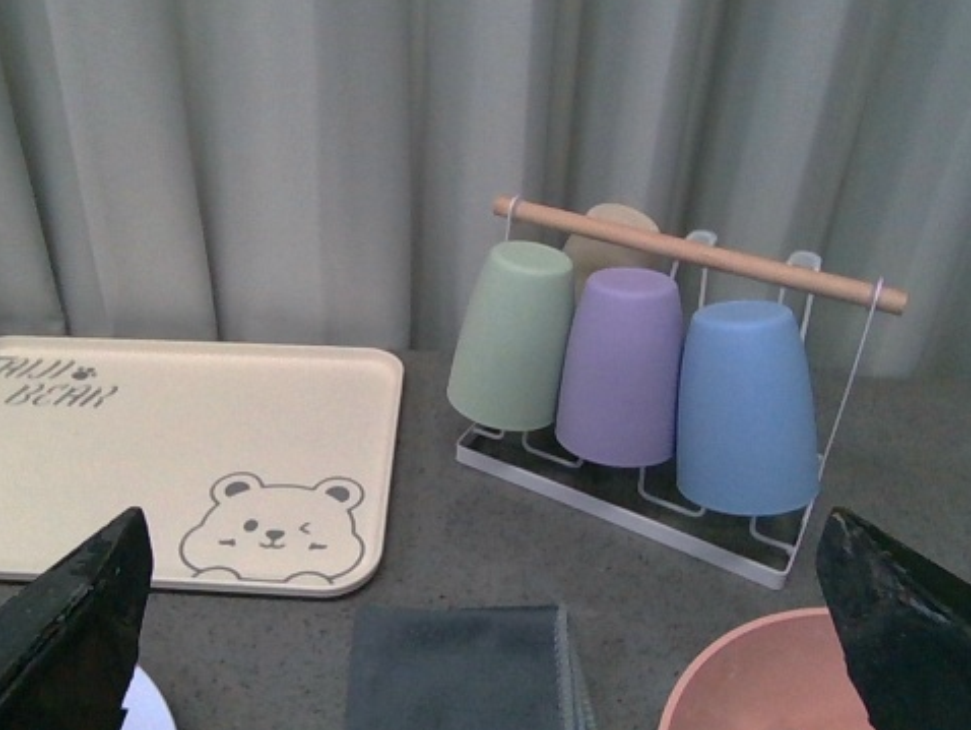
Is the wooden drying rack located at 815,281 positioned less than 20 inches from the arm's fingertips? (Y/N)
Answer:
Y
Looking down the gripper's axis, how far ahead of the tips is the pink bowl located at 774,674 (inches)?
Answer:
6.2 inches from the fingertips.
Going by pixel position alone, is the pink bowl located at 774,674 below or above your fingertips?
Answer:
In the photo, the pink bowl located at 774,674 is below the fingertips.
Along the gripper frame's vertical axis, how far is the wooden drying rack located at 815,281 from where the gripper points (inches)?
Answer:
Move 5.0 inches down.
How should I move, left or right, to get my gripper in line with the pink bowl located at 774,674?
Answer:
For the pink bowl located at 774,674, it's right.
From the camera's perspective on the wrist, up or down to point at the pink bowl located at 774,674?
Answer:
Down in the wrist-cam view.
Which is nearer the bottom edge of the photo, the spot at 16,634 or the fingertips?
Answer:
The spot at 16,634 is closer to the bottom edge than the fingertips.
